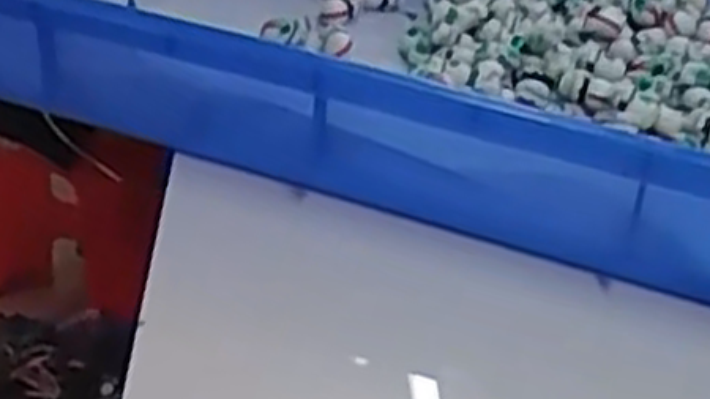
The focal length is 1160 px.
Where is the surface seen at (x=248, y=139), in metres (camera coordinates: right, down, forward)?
(-0.042, -0.024, 0.465)

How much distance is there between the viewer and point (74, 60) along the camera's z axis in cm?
47.5

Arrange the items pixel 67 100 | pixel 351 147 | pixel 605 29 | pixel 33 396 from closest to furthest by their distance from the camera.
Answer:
pixel 351 147, pixel 67 100, pixel 605 29, pixel 33 396

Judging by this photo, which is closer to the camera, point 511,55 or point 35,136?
point 511,55

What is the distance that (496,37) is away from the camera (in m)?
0.55

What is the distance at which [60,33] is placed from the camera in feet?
1.53

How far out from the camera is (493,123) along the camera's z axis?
1.349 feet

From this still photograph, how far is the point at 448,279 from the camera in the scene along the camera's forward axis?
44.1cm

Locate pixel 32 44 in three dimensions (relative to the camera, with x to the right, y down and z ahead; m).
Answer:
(-0.131, -0.063, 0.476)

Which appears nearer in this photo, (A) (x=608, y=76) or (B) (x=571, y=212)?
(B) (x=571, y=212)

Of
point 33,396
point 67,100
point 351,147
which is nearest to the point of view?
point 351,147

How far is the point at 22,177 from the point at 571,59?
105.8 centimetres

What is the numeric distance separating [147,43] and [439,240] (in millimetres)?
137

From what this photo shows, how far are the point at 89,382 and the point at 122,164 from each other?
0.927ft

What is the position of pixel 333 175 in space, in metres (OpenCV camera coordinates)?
(-0.008, -0.009, 0.461)

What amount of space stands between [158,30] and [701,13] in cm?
26.3

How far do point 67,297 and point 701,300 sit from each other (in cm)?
136.7

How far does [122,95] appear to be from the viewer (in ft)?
1.57

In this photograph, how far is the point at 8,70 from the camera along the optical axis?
19.30 inches

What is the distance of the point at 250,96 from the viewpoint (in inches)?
17.65

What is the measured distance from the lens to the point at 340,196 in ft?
1.53

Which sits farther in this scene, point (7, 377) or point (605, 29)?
point (7, 377)

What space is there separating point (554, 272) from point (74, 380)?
796 millimetres
